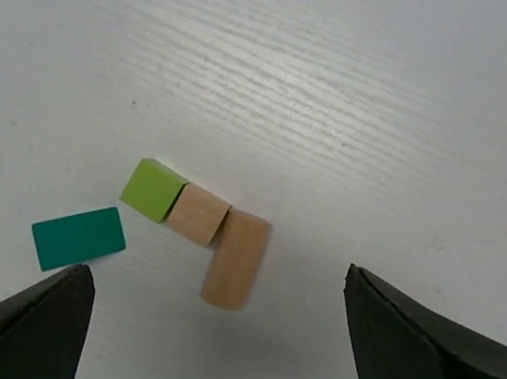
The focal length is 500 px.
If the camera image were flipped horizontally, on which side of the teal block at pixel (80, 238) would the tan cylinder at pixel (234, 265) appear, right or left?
left
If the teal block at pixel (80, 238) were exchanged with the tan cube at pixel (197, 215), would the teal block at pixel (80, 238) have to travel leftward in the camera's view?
no
